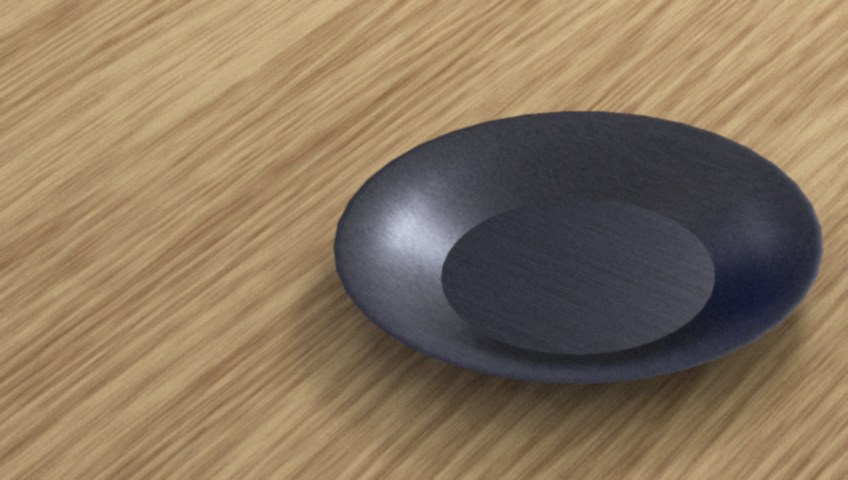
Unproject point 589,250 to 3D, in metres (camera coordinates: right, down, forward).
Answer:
(0.060, 0.004, 0.984)

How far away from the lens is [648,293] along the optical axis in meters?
0.96

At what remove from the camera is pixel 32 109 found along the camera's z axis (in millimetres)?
1091

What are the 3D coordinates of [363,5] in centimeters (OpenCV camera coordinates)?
(-2.6, -10.0, 115.1)

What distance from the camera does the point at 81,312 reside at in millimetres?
971

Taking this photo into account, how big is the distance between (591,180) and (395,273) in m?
0.10

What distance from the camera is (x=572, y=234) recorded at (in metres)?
0.99

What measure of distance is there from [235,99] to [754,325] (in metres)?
0.27

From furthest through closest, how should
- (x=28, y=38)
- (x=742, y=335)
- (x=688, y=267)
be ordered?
(x=28, y=38), (x=688, y=267), (x=742, y=335)

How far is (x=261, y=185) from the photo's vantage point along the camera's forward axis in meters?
1.04

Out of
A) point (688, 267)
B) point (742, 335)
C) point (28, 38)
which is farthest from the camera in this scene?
point (28, 38)

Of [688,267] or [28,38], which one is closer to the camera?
[688,267]

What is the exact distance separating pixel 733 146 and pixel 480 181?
95 mm

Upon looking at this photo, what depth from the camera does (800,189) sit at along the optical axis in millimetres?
983

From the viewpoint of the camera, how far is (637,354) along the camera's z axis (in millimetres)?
922

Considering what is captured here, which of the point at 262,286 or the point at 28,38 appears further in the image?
the point at 28,38

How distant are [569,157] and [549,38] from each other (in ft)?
0.37

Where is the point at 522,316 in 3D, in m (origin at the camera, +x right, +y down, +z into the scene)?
(0.035, 0.027, 0.951)

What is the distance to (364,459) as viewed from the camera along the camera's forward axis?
894 mm

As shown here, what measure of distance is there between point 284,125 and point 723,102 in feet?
0.57

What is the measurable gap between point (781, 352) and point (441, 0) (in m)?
0.28

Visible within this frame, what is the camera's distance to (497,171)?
3.337 feet

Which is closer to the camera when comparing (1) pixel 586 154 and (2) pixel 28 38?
(1) pixel 586 154
